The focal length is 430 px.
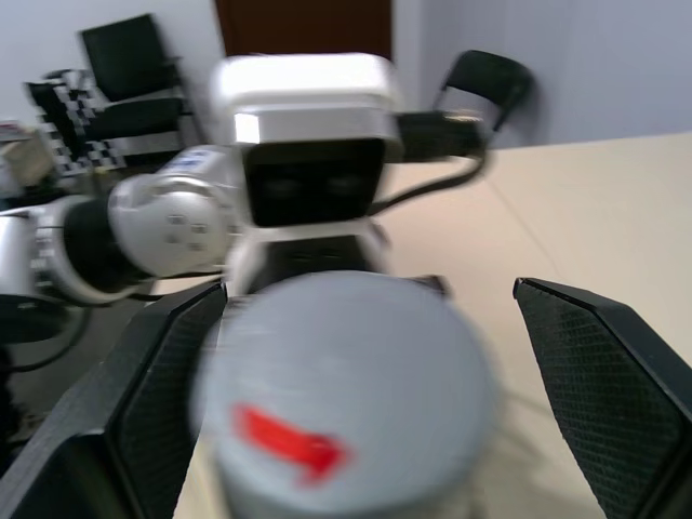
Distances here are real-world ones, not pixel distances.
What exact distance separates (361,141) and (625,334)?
2.80 inches

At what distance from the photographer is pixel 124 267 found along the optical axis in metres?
0.229

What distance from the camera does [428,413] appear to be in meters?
0.067

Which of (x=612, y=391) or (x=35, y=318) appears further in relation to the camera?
(x=35, y=318)

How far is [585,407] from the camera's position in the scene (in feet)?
0.245

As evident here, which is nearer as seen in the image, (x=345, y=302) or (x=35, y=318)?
(x=345, y=302)

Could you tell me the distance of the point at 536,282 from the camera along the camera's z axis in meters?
0.094

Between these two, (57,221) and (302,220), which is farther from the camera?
(57,221)

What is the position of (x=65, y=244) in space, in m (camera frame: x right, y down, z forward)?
(-0.143, -0.008, 0.220)

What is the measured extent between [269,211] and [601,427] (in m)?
0.098

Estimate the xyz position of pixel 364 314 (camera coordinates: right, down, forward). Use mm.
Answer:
(4, 9, 74)

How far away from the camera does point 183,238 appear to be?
0.220 m

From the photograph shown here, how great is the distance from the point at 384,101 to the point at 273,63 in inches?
1.18

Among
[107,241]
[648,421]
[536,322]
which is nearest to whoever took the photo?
[648,421]

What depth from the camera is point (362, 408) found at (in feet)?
0.211

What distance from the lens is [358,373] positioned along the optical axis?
0.066 metres

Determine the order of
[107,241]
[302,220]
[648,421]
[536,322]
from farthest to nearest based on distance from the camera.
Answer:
[107,241], [302,220], [536,322], [648,421]

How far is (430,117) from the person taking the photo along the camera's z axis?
140 mm

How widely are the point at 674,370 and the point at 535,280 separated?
0.037 meters

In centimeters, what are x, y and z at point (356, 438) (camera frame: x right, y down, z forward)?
(0.2, 2.6, 6.2)

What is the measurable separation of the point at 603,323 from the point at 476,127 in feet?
0.292

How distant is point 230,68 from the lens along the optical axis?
0.110m
